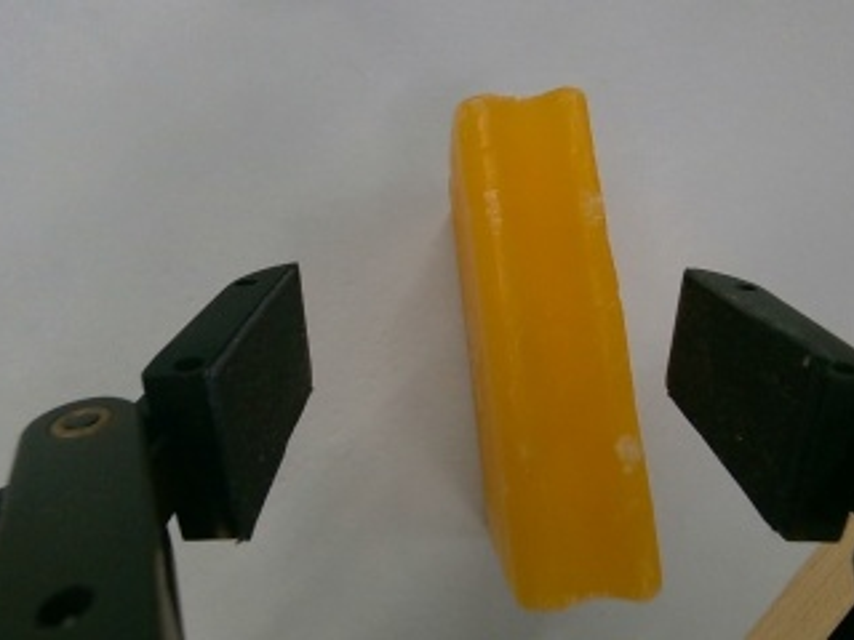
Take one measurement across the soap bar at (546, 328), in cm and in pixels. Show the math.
Real span ≈ 10.4 cm
Endpoints: (518, 99), (581, 601)
Apparent span = √((581 − 518)² + (601 − 99)²) = 506 px
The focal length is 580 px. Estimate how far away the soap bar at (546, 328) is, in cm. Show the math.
Depth = focal length × real span / apparent span = 580 × 10.4 / 506 = 11.9 cm
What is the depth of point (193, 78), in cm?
19.5
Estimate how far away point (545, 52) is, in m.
0.202
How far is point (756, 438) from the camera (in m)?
0.085
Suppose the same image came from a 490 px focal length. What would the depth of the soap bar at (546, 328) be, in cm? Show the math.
Depth = focal length × real span / apparent span = 490 × 10.4 / 506 = 10.1 cm
